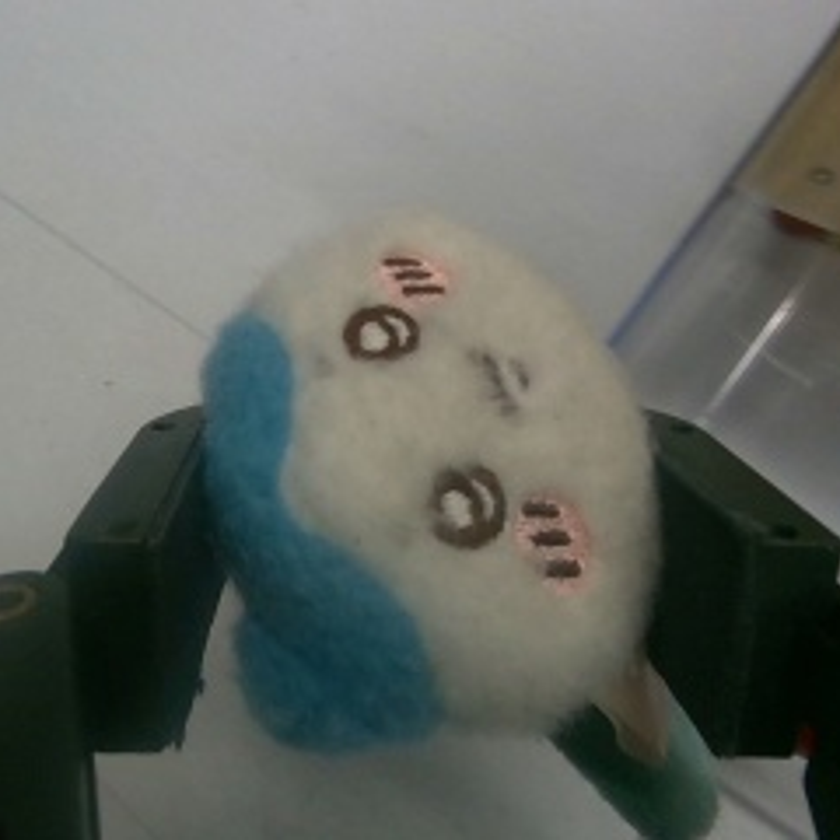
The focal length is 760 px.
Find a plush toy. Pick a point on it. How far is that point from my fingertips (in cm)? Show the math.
Where the fingertips would meet: pixel (405, 463), depth ≈ 11.2 cm
Plush toy: pixel (428, 481), depth ≈ 6.4 cm
Ahead = object depth - fingertip depth = 6.4 - 11.2 = -4.8 cm
Right of the fingertips ≈ -0.2 cm
Down from the fingertips ≈ -0.1 cm
Distance = sqrt(ahead^2 + right^2 + down^2) = sqrt((-4.8)^2 + (-0.2)^2 + (-0.1)^2) = 4.8 cm
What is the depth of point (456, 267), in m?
0.072
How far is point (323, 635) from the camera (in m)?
0.066
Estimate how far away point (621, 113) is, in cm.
21.7
